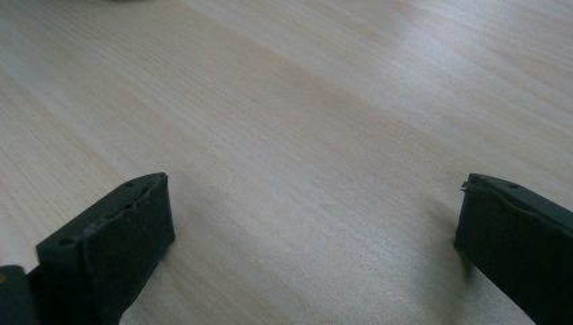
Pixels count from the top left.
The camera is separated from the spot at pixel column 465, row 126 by 12.7 cm.
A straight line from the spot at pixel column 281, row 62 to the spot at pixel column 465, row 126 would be 8.7 cm long.
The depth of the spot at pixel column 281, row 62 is 13.7 cm.
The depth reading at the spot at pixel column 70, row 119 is 12.5 cm.
